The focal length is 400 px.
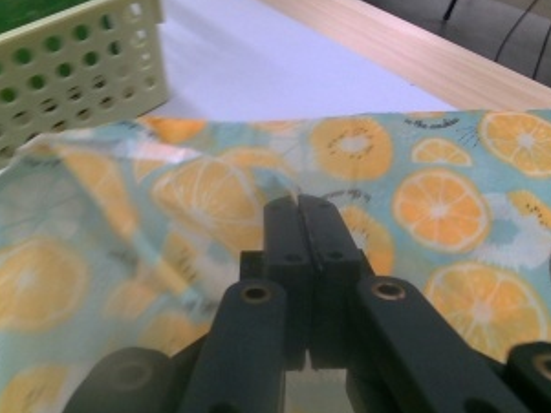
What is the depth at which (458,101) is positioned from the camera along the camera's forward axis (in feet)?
1.000

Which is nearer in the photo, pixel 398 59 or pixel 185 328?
pixel 185 328

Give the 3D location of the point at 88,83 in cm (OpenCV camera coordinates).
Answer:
(-10.3, -6.8, 21.5)

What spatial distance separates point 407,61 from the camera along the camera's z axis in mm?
335

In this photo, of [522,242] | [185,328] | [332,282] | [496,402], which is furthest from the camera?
[522,242]

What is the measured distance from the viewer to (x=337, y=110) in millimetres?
266

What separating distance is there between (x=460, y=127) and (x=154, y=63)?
18.7 cm

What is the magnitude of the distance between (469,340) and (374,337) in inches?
5.32

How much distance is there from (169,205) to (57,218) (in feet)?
0.191

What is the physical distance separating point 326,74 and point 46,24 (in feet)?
0.594

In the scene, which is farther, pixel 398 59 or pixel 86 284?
pixel 398 59

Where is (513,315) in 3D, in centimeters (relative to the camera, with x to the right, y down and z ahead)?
(10.6, 4.9, 18.0)

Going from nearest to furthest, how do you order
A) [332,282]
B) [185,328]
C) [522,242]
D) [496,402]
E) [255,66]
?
[496,402]
[332,282]
[185,328]
[522,242]
[255,66]

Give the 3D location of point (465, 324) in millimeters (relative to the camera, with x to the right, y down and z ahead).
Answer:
(84, 52, 178)

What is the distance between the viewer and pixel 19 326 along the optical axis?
0.163 m

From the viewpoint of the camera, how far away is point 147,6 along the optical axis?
0.691ft

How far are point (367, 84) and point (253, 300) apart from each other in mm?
247

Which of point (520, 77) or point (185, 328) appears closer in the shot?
point (185, 328)

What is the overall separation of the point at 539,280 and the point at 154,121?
21.3 centimetres

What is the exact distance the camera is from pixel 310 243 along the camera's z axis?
3.47 inches

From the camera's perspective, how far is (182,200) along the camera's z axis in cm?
17.1

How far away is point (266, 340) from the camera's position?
5.9 centimetres

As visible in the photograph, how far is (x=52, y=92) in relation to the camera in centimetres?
20.3
